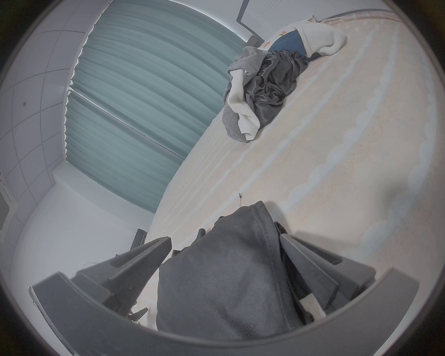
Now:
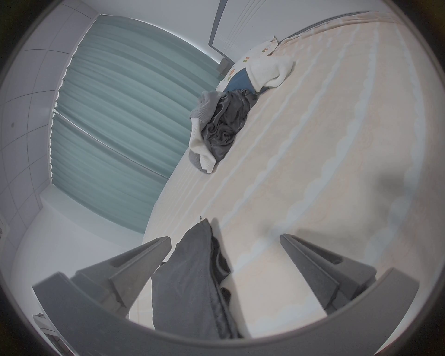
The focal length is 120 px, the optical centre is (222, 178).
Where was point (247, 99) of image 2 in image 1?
[297, 62]
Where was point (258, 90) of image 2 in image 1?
[309, 55]
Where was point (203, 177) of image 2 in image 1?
[238, 146]
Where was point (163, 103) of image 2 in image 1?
[184, 79]
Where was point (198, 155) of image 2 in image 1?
[237, 115]
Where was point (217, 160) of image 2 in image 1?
[262, 125]
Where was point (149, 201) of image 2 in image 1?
[163, 181]
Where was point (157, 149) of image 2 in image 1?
[175, 128]
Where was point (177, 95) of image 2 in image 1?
[200, 72]
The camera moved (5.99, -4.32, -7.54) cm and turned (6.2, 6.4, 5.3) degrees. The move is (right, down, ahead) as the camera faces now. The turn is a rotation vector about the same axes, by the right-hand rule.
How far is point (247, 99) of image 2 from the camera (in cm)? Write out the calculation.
In image 1: (297, 62)
Lens distortion: too large to triangulate
Depth by eye ≈ 31.2 cm
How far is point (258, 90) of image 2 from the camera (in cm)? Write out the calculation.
In image 1: (309, 55)
Lens distortion: too large to triangulate
Depth by eye ≈ 29.6 cm
